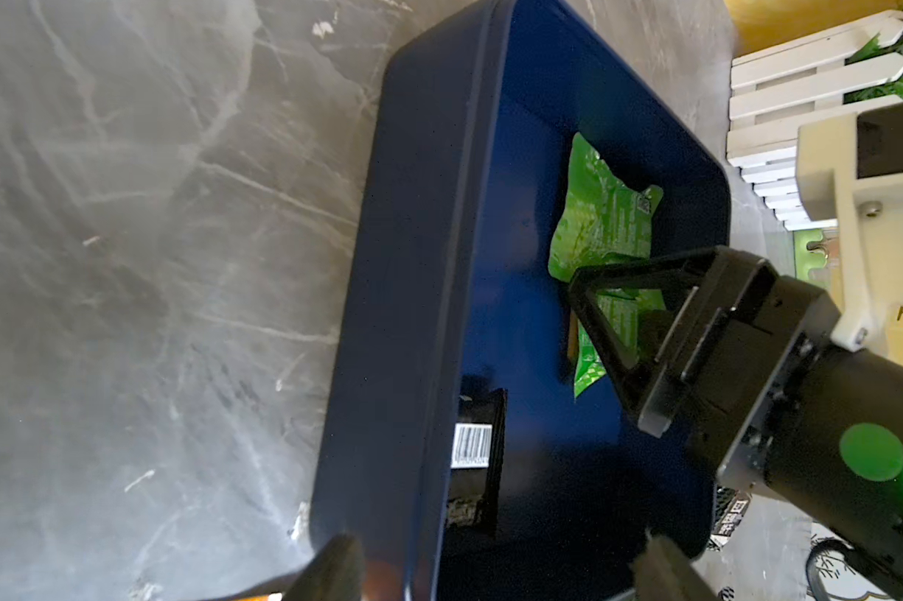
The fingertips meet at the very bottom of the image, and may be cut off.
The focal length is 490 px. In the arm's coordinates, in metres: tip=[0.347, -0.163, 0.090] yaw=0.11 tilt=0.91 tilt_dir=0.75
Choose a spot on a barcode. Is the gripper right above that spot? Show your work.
Barcode: at (474, 462)
Going straight down, the gripper lands at: (292, 462)
Error right in the picture: about 0.065 m
Error up in the picture: about -0.011 m
Picture right, in the arm's axes = (cos(yaw), sin(yaw)) = (cos(0.11), sin(0.11)) = (0.994, 0.110)
Picture up, in the arm's axes = (-sin(yaw), cos(yaw)) = (-0.110, 0.994)
Move = error right * picture right + error up * picture up = 0.065 * (0.994, 0.110) + (-0.011) * (-0.110, 0.994) = (0.066, -0.004) m
Target = tip + move = (0.347, -0.163) + (0.066, -0.004) = (0.413, -0.167) m
Distance to move = sqrt(0.066^2 + (-0.004)^2) = 0.066 m
Lined up (within 0.02 m)? 0.066 >= 0.02, so no
